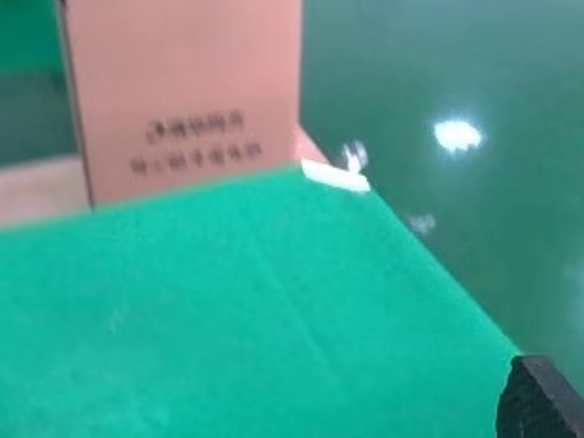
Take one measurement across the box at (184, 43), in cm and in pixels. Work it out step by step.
True size ~ 39.1 cm
Edges: (63, 43), (299, 43)
Size in the image = 299 - 63 = 236 px
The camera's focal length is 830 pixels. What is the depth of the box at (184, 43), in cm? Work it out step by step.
Distance from the camera = focal length * true size / size in the image = 830 * 39.1 / 236 = 137.5 cm
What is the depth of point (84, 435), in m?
0.625
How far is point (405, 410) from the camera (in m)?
0.625
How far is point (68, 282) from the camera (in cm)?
76.9
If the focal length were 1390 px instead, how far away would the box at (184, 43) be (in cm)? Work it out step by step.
Distance from the camera = focal length * true size / size in the image = 1390 * 39.1 / 236 = 230.3 cm
